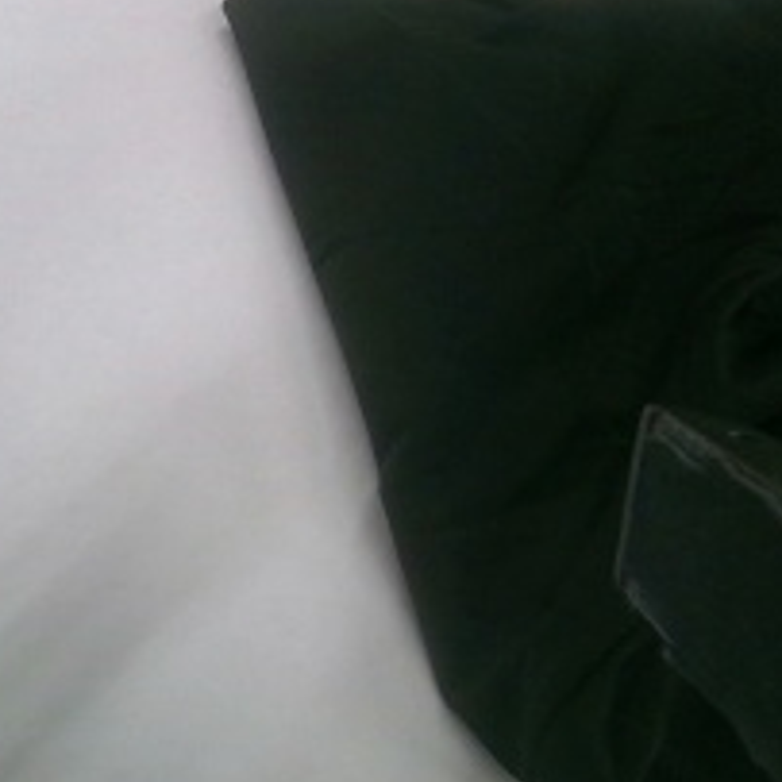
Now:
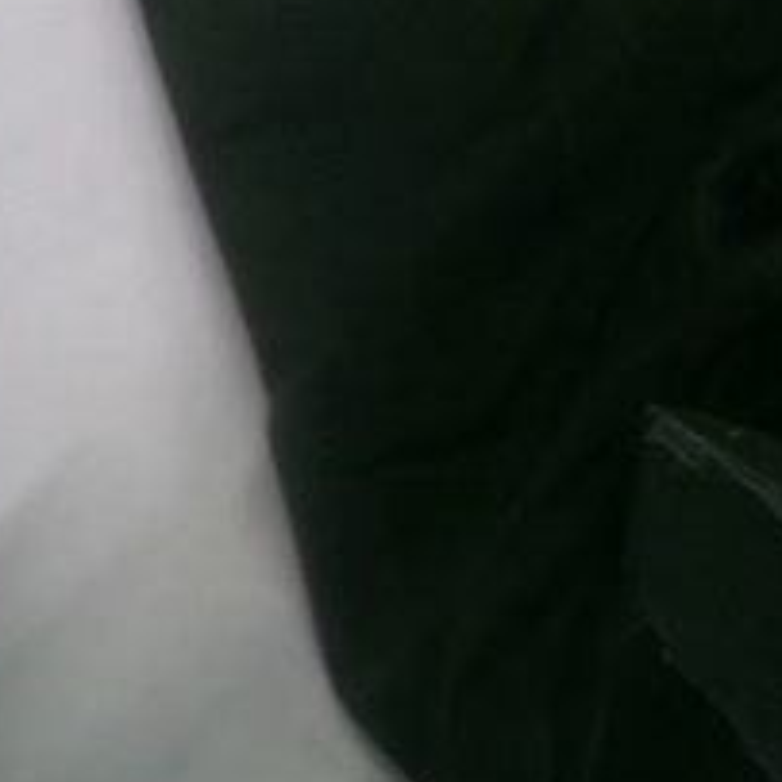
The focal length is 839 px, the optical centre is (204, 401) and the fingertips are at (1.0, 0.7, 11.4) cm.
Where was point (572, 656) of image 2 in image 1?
[642, 669]
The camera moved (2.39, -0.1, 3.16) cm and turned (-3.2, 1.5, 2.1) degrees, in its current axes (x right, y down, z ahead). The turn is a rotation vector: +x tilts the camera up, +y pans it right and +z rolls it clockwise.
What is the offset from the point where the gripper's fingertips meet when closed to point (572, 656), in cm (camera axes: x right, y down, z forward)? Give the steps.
Same point in image 1: (642, 669)
Lens distortion: small
Without the rotation = (642, 669) rotated by (3.2, -1.5, -2.1) degrees = (616, 600)
Disparity in y = 600 − 656 = -56 px
Pixels from centre = 600 − 401 = 199 px
Depth = (focal length × move down − pixels from centre × move ahead) ÷ disparity = (839 × (-0.1) − 199 × 3.16) ÷ (-56) = (-83.9 − 628.84) ÷ (-56) = -712.74 ÷ (-56) = 12.7 cm
Right of the camera = (x − centre x) × depth ÷ focal length = (572 − 204) × 12.7 ÷ 839 = 5.6 cm
Down from the camera = (y − centre y) × depth ÷ focal length = (656 − 401) × 12.7 ÷ 839 = 3.9 cm
Offset = (right, down, depth) − fingertips = (5.6, 3.9, 12.7) − (1.0, 0.7, 11.4) = (4.6, 3.2, 1.3) cm
Between the fingers? no
